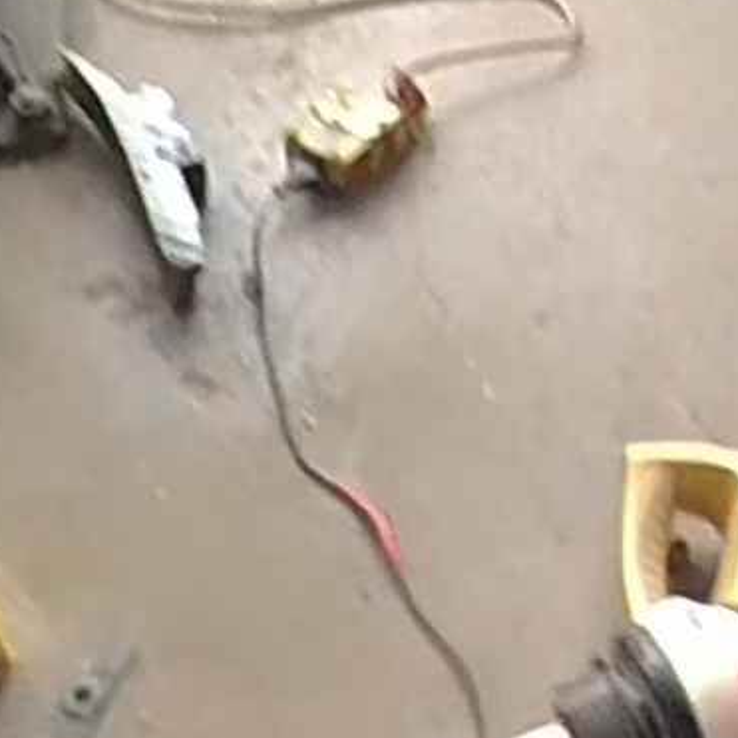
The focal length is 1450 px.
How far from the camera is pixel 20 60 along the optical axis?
1.273 meters

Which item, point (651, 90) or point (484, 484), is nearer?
point (484, 484)

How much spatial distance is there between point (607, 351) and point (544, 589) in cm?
21.3

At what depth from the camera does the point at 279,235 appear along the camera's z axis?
3.739 ft

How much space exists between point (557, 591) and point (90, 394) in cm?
36.3

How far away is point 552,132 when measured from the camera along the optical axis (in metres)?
1.220

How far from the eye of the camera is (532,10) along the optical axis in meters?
1.360

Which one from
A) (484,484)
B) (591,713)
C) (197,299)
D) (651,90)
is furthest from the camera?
(651,90)

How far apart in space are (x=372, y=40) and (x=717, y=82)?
0.315m

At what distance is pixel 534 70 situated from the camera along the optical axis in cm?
126.0

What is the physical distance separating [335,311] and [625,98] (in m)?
0.363

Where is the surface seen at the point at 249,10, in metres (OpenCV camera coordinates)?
(-0.110, -0.332, 1.346)

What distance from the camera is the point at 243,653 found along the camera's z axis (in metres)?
0.911

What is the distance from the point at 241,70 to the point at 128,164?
0.183m

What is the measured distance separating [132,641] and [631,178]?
570 millimetres

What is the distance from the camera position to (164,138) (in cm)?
115.5

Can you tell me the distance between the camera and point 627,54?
1313 mm

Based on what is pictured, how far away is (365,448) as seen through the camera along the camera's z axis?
101.5 cm

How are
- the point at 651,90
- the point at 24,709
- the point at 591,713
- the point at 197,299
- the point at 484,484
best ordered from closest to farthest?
the point at 591,713, the point at 24,709, the point at 484,484, the point at 197,299, the point at 651,90

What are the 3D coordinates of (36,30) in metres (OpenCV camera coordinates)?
(-0.297, -0.303, 1.314)

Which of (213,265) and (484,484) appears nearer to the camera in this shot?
(484,484)

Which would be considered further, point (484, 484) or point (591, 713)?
point (484, 484)

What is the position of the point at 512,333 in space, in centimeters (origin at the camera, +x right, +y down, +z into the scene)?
(10.9, -2.7, 109.6)
